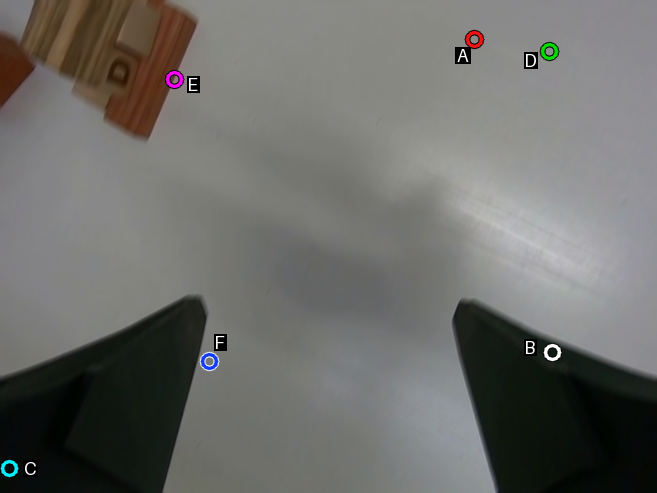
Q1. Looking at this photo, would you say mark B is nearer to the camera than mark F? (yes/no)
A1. yes

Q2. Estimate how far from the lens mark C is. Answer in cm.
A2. 6.2 centimetres, roughly.

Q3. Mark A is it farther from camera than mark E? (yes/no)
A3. no

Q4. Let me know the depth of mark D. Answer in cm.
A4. Around 24.5 centimetres.

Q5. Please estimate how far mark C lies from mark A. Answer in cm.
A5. I get 28.3 centimetres.

